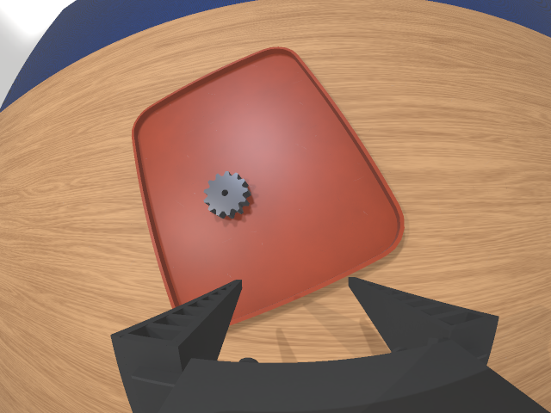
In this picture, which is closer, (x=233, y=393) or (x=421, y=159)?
(x=233, y=393)

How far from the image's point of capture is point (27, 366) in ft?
0.78

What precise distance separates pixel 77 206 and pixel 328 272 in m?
0.33

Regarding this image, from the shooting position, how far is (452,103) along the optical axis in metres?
0.24

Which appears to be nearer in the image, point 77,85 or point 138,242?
point 138,242

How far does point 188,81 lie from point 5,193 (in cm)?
49.1

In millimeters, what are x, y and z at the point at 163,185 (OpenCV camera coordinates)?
(-123, -23, 267)

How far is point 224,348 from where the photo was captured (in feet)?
0.70

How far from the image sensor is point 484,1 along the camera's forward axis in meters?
1.29

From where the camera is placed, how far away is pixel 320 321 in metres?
0.21

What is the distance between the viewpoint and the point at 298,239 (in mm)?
229

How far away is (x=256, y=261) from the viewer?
0.23 metres

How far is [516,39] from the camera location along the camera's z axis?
257 millimetres

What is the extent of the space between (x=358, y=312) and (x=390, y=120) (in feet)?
0.64

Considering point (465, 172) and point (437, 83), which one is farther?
point (437, 83)

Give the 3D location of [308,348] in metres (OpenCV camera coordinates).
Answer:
(0.029, 0.124, 0.204)

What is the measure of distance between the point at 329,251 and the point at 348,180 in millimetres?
69
